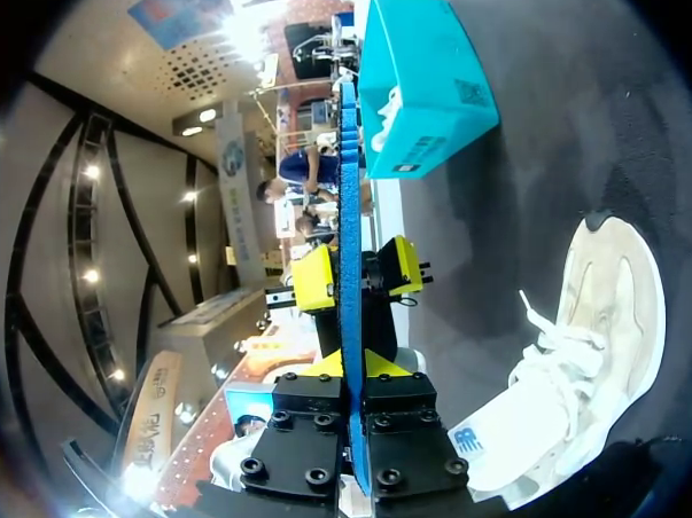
Prompt: Tell me how far into the scene the insole seen at column 350, row 210 sits, measured from the camera.
Response: 0.08 m

Prompt: What's the camera's distance to the point at column 261, row 107?
Response: 5.15 m

Prompt: Could you estimate how far the point at column 170, row 143 is from the camera?
Response: 4.84 m

Prompt: Work out whether the point at column 236, row 132 or the point at column 543, row 254 is the more distant one.
Response: the point at column 236, row 132

Prompt: What depth does the camera see the open teal shoebox seen at column 424, row 85 at?
Response: 0.23 m

